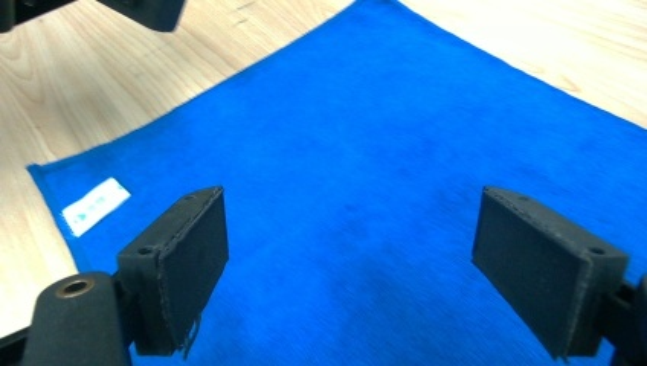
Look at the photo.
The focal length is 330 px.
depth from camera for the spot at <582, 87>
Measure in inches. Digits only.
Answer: 8.8
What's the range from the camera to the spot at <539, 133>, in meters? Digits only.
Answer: 0.204
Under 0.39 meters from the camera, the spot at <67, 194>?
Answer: Yes.
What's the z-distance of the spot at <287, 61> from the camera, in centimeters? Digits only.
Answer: 26.2
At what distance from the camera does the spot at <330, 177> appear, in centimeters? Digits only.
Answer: 19.9
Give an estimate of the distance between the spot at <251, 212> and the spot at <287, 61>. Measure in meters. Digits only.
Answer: 0.135
